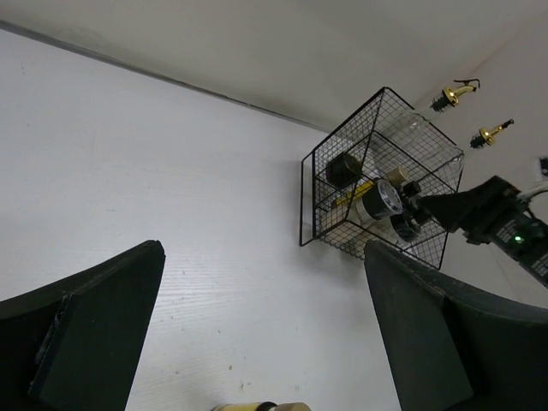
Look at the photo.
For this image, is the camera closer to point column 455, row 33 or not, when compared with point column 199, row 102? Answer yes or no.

No.

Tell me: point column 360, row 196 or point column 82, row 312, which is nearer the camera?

Point column 82, row 312 is nearer.

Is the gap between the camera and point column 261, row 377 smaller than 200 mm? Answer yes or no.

No.

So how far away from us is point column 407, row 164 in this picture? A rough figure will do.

Maybe 632 mm.

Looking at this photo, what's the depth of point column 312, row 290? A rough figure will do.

It's roughly 572 mm from the lens.

